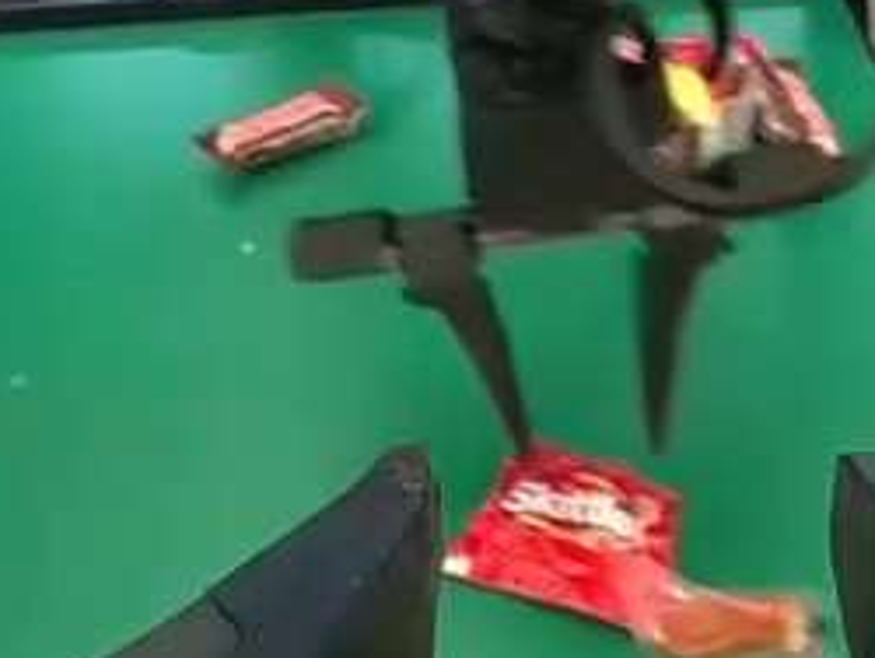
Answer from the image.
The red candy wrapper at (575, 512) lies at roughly four hundred thirteen millimetres from the camera.
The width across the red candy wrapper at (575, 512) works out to seventy millimetres.
